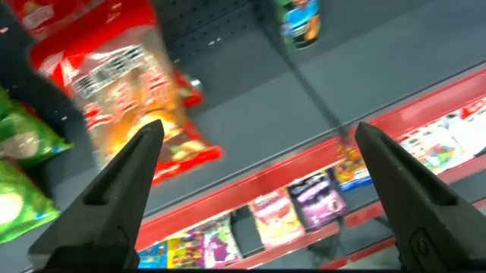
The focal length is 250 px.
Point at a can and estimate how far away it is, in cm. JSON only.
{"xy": [298, 11], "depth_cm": 36.7}
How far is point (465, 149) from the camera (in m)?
0.629
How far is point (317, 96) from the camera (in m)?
0.357
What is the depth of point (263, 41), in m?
0.467
